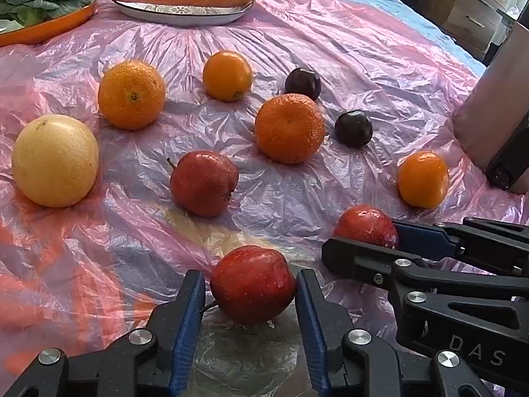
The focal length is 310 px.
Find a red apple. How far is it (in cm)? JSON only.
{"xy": [252, 283], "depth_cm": 10.7}
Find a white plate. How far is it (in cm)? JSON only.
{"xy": [156, 11], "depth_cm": 27.8}
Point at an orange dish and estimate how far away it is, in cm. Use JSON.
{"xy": [10, 36], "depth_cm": 22.4}
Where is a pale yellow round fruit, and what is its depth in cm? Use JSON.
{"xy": [55, 160], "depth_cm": 12.8}
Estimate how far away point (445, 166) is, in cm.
18.5
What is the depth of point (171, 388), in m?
0.064
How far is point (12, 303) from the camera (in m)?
0.096
